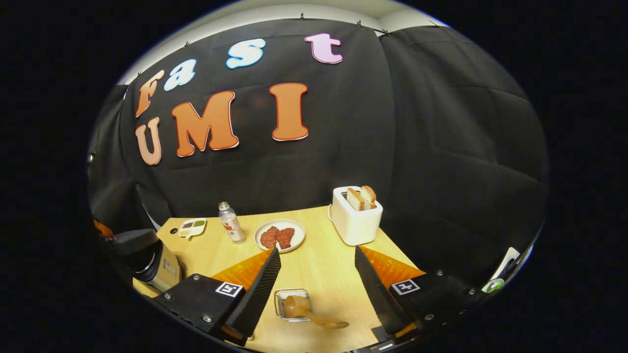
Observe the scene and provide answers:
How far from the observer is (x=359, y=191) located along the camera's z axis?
0.55m

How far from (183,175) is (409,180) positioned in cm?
116.9

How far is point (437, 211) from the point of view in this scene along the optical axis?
53.9 centimetres

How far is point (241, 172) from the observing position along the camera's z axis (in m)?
0.69

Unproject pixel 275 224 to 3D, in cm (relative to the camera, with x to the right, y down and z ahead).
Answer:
(-16.2, 21.3, 62.5)

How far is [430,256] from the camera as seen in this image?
0.55 metres

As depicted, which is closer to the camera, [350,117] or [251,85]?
[251,85]

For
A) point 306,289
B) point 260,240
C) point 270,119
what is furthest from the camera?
point 270,119

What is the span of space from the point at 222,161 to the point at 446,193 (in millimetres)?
1018

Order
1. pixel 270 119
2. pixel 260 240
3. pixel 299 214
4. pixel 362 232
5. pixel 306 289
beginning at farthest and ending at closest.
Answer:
pixel 299 214
pixel 270 119
pixel 260 240
pixel 362 232
pixel 306 289

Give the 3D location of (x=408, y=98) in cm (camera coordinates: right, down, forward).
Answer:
(46.7, -46.0, 57.6)

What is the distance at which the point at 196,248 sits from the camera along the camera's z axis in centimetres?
46.1

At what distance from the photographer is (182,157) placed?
0.58 metres

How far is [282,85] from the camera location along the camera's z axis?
572 mm

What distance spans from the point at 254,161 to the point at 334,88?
542 millimetres

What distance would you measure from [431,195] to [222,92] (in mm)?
1096

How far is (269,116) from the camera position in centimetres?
62.0

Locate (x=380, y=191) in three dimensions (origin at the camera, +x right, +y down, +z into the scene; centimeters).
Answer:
(39.3, 7.6, 87.5)

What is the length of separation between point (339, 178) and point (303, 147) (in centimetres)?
25.3

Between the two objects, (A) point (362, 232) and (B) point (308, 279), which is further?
(A) point (362, 232)

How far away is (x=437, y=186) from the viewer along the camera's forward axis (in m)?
0.54

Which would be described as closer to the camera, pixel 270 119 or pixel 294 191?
pixel 270 119

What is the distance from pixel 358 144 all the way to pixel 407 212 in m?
0.48
